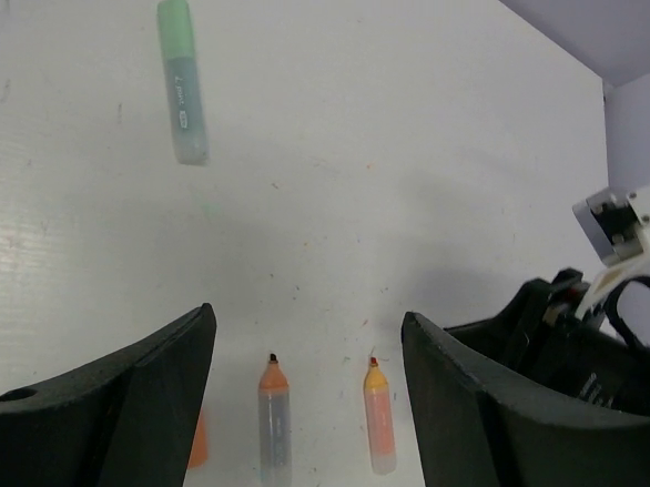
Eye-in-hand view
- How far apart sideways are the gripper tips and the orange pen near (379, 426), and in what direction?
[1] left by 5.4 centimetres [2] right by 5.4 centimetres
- 2
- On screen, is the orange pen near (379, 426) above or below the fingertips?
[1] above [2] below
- 2
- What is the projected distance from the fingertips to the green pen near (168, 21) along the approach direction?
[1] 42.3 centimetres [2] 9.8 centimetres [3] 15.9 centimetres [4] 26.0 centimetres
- 4
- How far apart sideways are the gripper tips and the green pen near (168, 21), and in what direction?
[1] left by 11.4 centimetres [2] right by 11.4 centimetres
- 1
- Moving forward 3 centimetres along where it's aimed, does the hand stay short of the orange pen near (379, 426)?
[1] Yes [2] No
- 1
